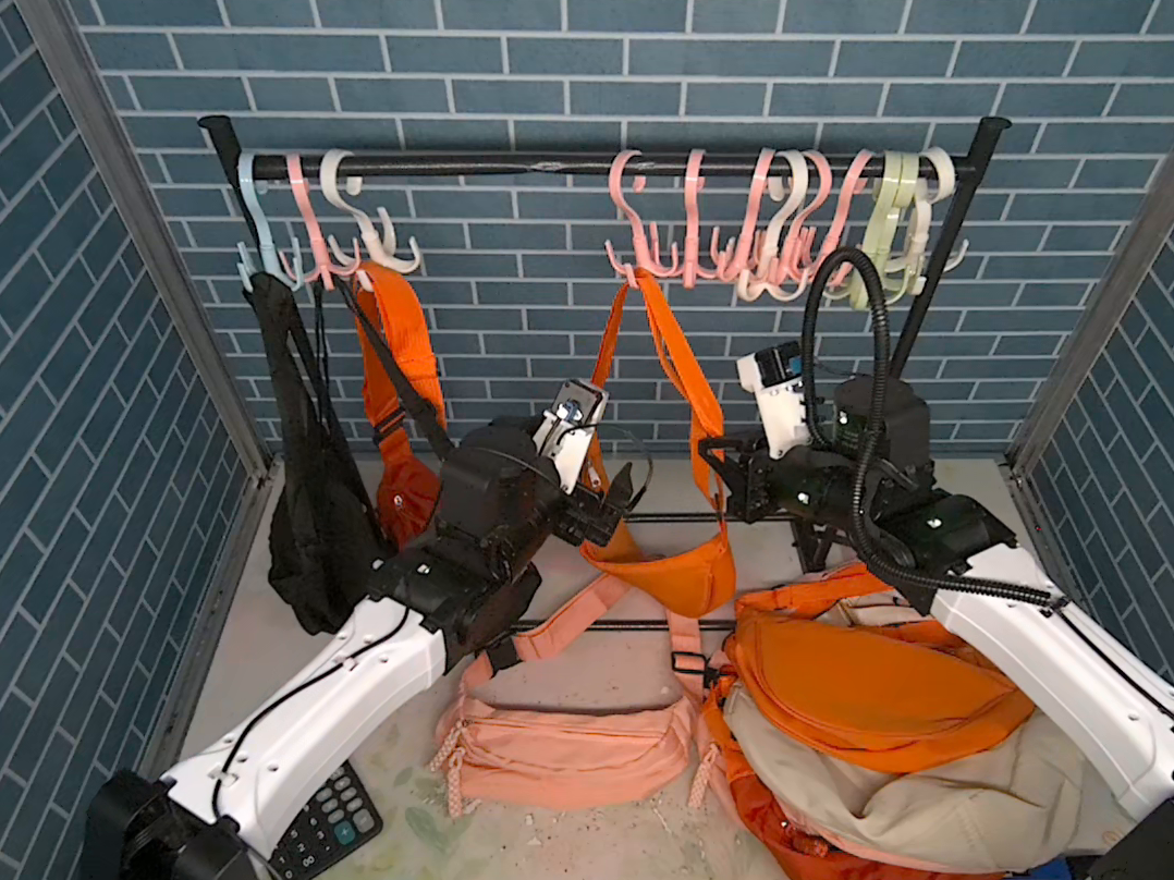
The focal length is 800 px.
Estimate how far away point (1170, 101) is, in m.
0.872
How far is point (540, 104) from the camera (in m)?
0.864
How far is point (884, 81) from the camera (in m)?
0.852
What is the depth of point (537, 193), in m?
0.947
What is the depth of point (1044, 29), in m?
0.812
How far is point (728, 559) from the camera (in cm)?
84.0
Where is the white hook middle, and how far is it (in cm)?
(759, 291), 73.4 cm
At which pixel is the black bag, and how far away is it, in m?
(327, 537), 0.834 m
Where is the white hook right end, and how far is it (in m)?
(937, 172), 0.656 m
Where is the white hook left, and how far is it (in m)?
(371, 247), 0.726 m
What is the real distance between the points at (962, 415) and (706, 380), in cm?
65.3
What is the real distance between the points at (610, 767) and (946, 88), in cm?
80.9
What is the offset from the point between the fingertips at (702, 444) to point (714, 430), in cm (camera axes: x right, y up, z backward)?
0.9, 1.1, 2.1
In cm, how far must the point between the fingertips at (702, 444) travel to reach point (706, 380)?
6.3
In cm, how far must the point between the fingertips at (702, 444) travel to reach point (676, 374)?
7.8
